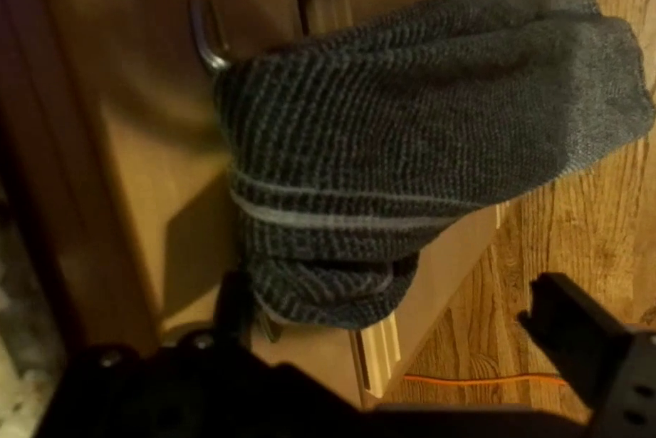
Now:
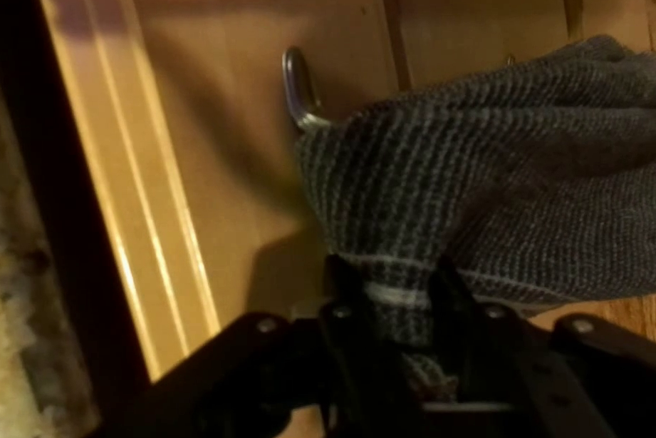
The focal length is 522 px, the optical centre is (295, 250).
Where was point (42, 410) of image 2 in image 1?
[22, 376]
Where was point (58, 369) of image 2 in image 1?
[33, 332]
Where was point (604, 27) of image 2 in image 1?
out of view
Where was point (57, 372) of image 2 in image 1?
[32, 334]
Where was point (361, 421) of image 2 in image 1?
on the gripper
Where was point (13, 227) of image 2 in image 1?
out of view
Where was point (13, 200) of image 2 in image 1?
out of view
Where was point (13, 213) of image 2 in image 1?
out of view
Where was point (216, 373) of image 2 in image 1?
on the gripper
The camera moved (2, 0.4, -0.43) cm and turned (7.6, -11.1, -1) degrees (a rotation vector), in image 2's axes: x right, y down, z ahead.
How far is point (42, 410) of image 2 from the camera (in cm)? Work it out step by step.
Same point in image 1: (22, 376)
Lens distortion: small
Corrected for the turn = (22, 376) rotated by (-7.6, 11.1, 1) degrees = (130, 435)
Disparity in x = 130 - 42 = 88 px
Pixels from centre = 130 - 295 = -165 px
Depth = (focal length * move right - pixels from centre * move ahead) / disparity = (522 * 2 - (-165) * (-0.43)) / 88 = (1044 - 70.95) / 88 = 973.05 / 88 = 11.1 cm
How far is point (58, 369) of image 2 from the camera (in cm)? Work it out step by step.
Same point in image 1: (33, 332)
Lens distortion: small
Corrected for the turn = (33, 332) rotated by (-7.6, 11.1, 1) degrees = (143, 393)
Disparity in x = 143 - 58 = 85 px
Pixels from centre = 143 - 295 = -152 px
Depth = (focal length * move right - pixels from centre * move ahead) / disparity = (522 * 2 - (-152) * (-0.43)) / 85 = (1044 - 65.36) / 85 = 978.64 / 85 = 11.5 cm
